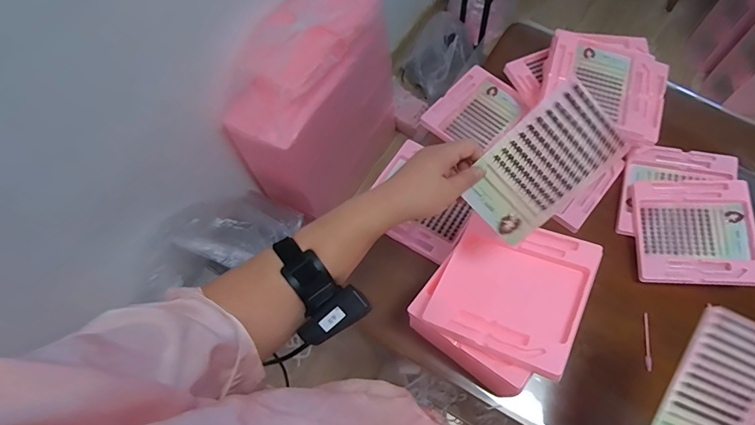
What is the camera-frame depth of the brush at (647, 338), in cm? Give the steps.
Opposite edges: (644, 313), (649, 371)
Physical span across the view ~ 9.8 cm
Span in pixels = sqrt((649 - 644)**2 + (371 - 313)**2) = 58 px
Focal length ~ 420 px
Distance = focal length * physical span / span in pixels = 420 * 9.8 / 58 = 71.0 cm
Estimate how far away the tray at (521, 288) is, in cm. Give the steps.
Opposite edges: (430, 278), (578, 328)
Physical span across the view ~ 21.1 cm
Span in pixels = sqrt((578 - 430)**2 + (328 - 278)**2) = 156 px
Distance = focal length * physical span / span in pixels = 420 * 21.1 / 156 = 56.8 cm
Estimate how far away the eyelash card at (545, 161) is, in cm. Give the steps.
Opposite edges: (479, 216), (603, 110)
Physical span across the view ~ 18.4 cm
Span in pixels = sqrt((603 - 479)**2 + (216 - 110)**2) = 163 px
Distance = focal length * physical span / span in pixels = 420 * 18.4 / 163 = 47.4 cm
